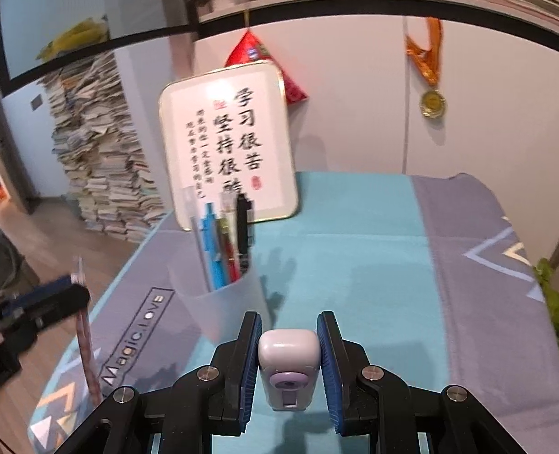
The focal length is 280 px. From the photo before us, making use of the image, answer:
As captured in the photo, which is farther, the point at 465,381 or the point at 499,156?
the point at 499,156

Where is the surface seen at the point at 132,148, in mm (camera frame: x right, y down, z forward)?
(-572, -312, 965)

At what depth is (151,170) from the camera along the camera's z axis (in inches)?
33.92

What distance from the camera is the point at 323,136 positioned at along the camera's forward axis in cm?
66.5

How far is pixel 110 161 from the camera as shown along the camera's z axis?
107.4 cm

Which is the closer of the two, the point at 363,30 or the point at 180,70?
the point at 363,30

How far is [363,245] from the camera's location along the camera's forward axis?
1.153 ft

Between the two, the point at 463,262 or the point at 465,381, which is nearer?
the point at 465,381

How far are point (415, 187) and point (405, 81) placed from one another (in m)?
0.26

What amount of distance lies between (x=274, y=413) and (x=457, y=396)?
0.619 feet

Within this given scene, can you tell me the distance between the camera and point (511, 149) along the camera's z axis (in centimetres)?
48.0

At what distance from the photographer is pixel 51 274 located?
127.5 centimetres

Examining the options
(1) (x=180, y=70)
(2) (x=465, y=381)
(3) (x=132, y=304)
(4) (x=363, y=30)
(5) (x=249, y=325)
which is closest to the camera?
(5) (x=249, y=325)

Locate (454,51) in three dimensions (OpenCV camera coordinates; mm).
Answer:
(358, -377, 421)

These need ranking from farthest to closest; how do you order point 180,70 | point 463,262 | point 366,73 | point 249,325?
point 180,70 → point 366,73 → point 463,262 → point 249,325

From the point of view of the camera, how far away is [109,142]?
99.3cm

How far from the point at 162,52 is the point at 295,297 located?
0.68 metres

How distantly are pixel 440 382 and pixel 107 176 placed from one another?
4.599ft

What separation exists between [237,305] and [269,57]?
52.9cm

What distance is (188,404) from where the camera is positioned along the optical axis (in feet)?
0.20

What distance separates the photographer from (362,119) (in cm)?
60.4

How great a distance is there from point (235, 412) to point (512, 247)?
0.41 m

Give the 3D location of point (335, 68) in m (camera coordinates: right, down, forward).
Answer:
(0.121, -0.356, 0.549)
